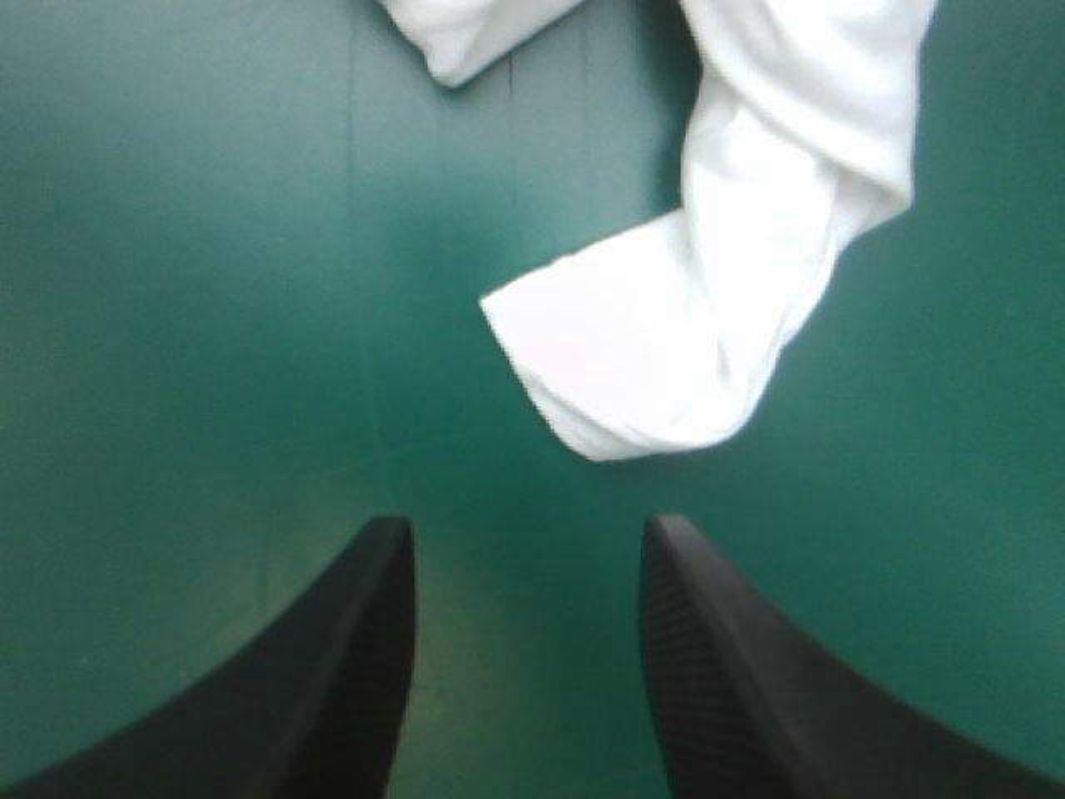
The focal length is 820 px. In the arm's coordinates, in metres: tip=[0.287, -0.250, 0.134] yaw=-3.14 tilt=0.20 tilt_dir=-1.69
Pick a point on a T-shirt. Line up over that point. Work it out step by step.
T-shirt: pixel (797, 150)
Where the gripper would land: (525, 466)
Gap right in the image ≈ 0.051 m
Gap up in the image ≈ 0.063 m
Image right, in the arm's axes = (cos(yaw), sin(yaw)) = (cos(-3.14), sin(-3.14)) = (-1.000, -0.002)
Image up, in the arm's axes = (-sin(yaw), cos(yaw)) = (0.002, -1.000)
Move = gap right * image right + gap up * image up = 0.051 * (-1.000, -0.002) + 0.063 * (0.002, -1.000) = (-0.051, -0.063) m
Target = tip + move = (0.287, -0.250) + (-0.051, -0.063) = (0.236, -0.313) m
Length of the move = sqrt((-0.051)^2 + (-0.063)^2) = 0.081 m
Lined up before moving (within 0.02 m)? 0.081 >= 0.02, so no
